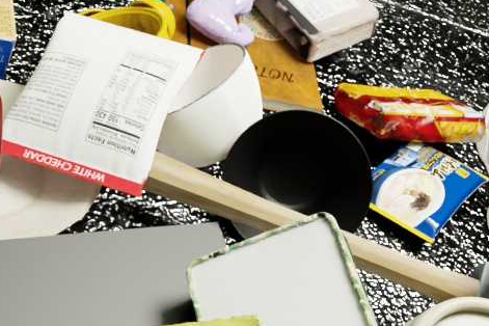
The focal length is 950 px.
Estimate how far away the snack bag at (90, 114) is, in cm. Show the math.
Opposite edges: (129, 29), (65, 173)
Actual size ≈ 12.6 cm
Size in pixels = √((129 - 65)² + (173 - 29)²) = 158 px
Distance = focal length · actual size / size in pixels = 950 · 12.6 / 158 = 75.8 cm
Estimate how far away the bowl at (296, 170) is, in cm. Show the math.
Opposite edges: (232, 146), (370, 201)
Actual size ≈ 12.6 cm
Size in pixels = √((370 - 232)² + (201 - 146)²) = 149 px
Distance = focal length · actual size / size in pixels = 950 · 12.6 / 149 = 80.3 cm
